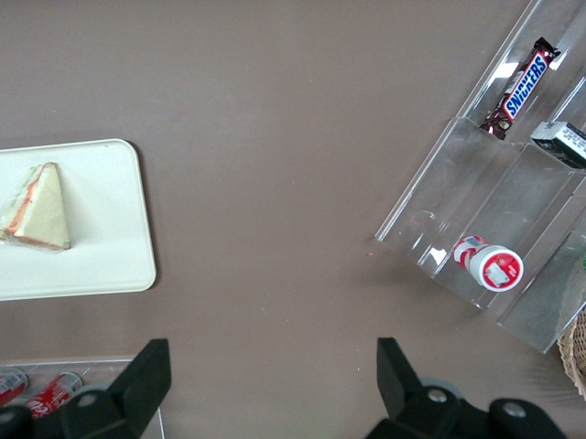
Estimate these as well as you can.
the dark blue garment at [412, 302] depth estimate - not found
tray pixel - [110, 256]
